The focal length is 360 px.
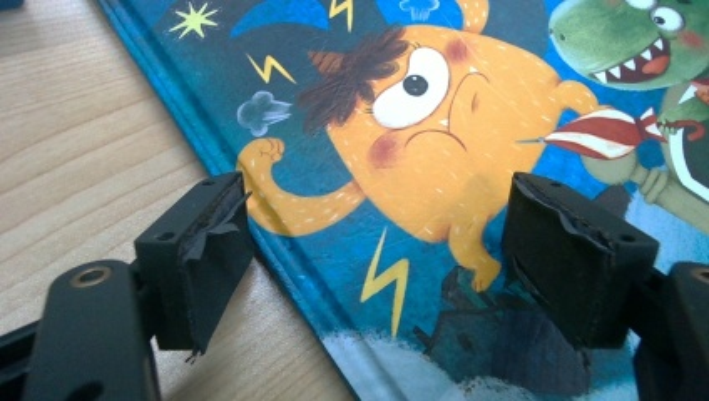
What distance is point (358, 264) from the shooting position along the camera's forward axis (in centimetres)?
12.2

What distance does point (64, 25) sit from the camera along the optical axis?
0.440 feet

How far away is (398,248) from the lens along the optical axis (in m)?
0.118

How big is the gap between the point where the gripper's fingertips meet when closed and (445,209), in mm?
20

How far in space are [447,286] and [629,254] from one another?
0.181 feet

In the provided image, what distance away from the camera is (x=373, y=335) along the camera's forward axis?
0.115 metres

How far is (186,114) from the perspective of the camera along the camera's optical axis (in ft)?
0.431

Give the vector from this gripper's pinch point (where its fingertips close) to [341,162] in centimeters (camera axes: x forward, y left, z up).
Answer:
(1.0, 1.4, 1.5)

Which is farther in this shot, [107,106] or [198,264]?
[107,106]

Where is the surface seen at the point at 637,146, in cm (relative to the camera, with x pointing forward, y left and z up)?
(12.0, -9.4, 1.8)

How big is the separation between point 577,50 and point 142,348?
6.31 inches

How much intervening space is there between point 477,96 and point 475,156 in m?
0.024

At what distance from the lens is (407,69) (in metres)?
0.137

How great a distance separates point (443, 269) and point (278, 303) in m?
0.053

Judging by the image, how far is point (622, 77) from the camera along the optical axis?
0.128 metres

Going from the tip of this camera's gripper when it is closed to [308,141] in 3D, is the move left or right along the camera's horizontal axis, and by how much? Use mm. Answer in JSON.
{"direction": "left", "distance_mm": 26}

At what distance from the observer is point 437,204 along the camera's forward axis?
0.383 feet

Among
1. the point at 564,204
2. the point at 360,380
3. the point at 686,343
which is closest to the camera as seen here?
the point at 686,343

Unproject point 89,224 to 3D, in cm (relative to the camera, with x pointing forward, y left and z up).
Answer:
(10.4, 7.7, -0.7)

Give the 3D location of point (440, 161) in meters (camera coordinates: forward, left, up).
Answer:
(0.123, -0.029, 0.013)

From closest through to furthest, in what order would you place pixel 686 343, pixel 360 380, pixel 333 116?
pixel 686 343 → pixel 360 380 → pixel 333 116

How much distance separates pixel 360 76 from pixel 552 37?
0.076 m

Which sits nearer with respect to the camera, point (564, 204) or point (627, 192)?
point (564, 204)

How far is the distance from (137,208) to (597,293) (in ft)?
0.397

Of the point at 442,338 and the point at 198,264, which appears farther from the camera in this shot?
the point at 442,338

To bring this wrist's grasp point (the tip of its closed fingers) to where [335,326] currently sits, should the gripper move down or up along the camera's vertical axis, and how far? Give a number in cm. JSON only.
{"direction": "down", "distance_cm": 3.8}

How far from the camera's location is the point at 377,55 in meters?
0.141
